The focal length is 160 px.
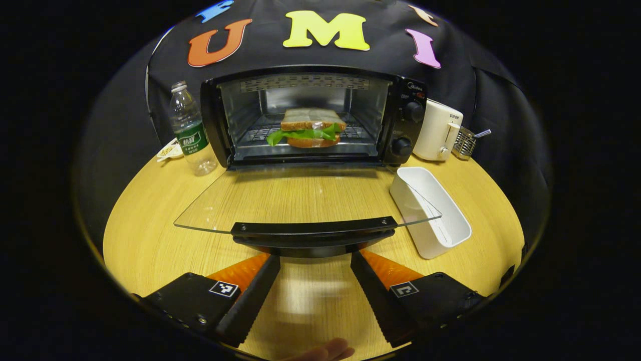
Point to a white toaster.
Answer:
(440,131)

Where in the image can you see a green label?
(191, 133)

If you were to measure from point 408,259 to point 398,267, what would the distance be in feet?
0.25

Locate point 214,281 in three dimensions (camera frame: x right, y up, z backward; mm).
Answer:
(-65, -69, -65)

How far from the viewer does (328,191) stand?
0.783 ft

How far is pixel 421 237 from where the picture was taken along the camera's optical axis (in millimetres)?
150

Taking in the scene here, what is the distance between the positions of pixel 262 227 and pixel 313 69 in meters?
0.21

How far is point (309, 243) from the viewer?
107 millimetres

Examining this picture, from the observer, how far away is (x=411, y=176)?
227 mm

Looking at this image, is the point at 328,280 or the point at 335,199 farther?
the point at 335,199

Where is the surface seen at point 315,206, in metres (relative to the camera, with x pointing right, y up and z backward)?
(-0.004, -0.036, -0.217)

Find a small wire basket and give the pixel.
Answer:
[465,143]

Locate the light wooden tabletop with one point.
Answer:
(150, 210)

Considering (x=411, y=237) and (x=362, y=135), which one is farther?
(x=362, y=135)

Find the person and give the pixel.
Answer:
(325,351)

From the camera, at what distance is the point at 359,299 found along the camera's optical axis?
4.59 inches

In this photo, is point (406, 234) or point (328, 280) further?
point (406, 234)

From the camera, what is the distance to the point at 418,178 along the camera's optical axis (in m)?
0.23

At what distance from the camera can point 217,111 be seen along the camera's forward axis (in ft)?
0.57

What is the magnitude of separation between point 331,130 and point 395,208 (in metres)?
0.16

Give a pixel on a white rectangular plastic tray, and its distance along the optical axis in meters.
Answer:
[433, 210], 0.196 meters

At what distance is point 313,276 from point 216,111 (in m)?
0.27

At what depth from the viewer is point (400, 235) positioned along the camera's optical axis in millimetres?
177
